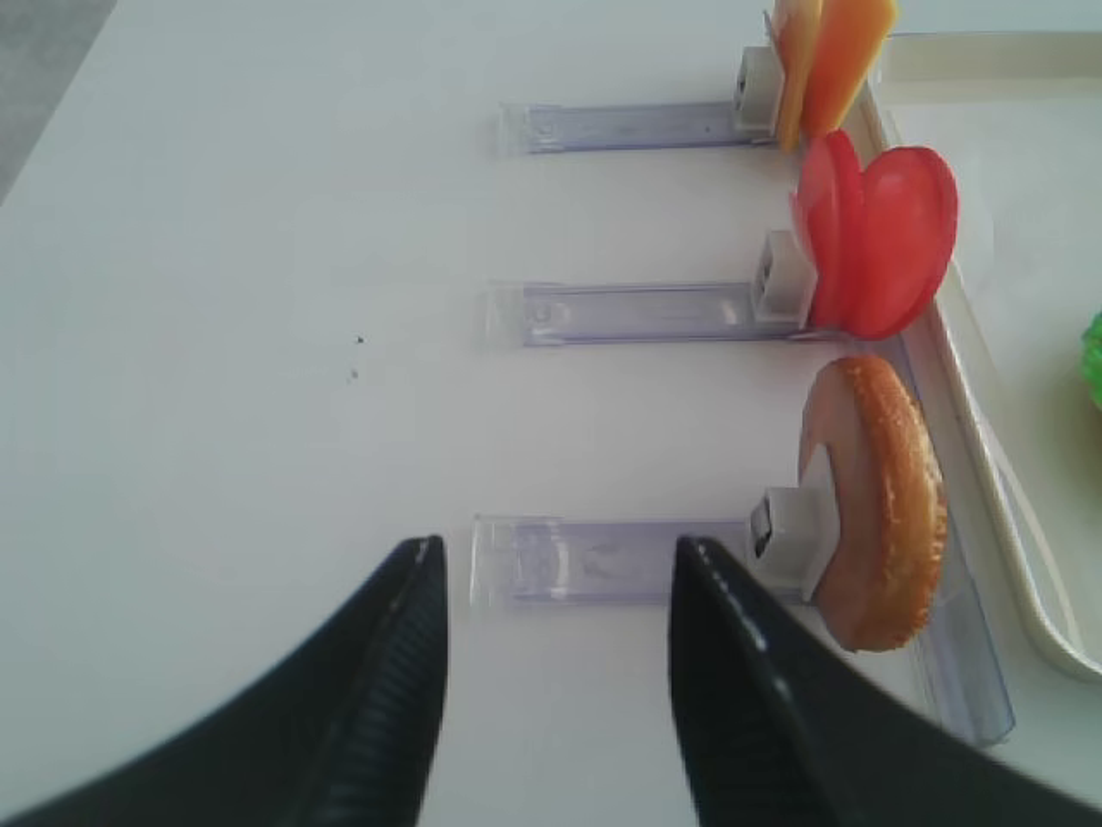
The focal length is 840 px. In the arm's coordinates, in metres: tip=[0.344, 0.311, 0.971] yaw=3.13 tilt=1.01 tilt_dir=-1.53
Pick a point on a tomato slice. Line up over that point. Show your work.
Tomato slice: at (908, 228)
Where the gripper would land: (603, 811)
Error right in the image ≈ 0.130 m
Error up in the image ≈ 0.194 m
Image right, in the arm's axes = (cos(yaw), sin(yaw)) = (cos(3.13), sin(3.13)) = (-1.000, 0.012)
Image up, in the arm's axes = (-sin(yaw), cos(yaw)) = (-0.012, -1.000)
Move = error right × image right + error up × image up = 0.130 × (-1.000, 0.012) + 0.194 × (-0.012, -1.000) = (-0.132, -0.192) m
Target = tip + move = (0.344, 0.311) + (-0.132, -0.192) = (0.212, 0.119) m
Distance to move = √((-0.132)² + (-0.192)²) = 0.233 m
Lined up already (within 0.02 m)? 0.233 ≥ 0.02, so no
